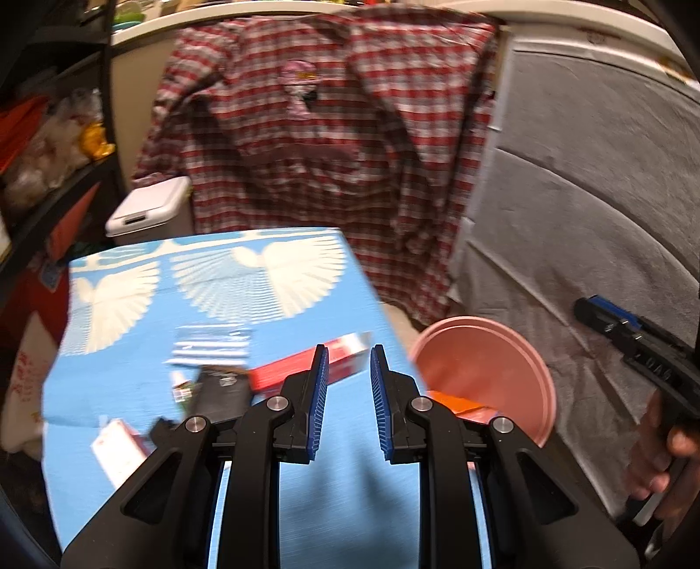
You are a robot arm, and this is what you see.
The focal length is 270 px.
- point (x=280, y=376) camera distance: 22.6 cm.
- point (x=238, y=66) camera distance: 44.5 cm.
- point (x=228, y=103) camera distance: 48.9 cm.
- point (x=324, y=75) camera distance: 44.6 cm.
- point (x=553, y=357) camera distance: 32.8 cm.
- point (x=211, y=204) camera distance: 66.1 cm.
